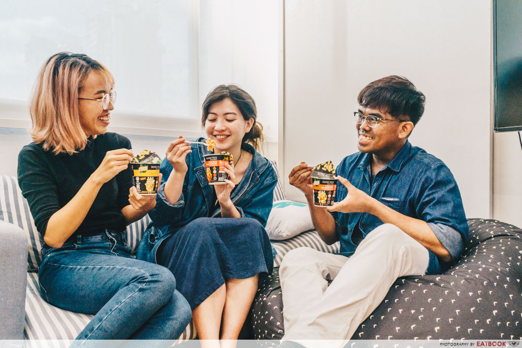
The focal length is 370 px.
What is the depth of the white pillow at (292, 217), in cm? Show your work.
Edge pixels: (265, 227), (314, 227)
Actual span ≈ 26.8 cm
Span in pixels = 314 − 265 = 49 px
Distance from the camera = focal length × actual span ÷ span in pixels = 370 × 26.8 ÷ 49 = 202.4 cm
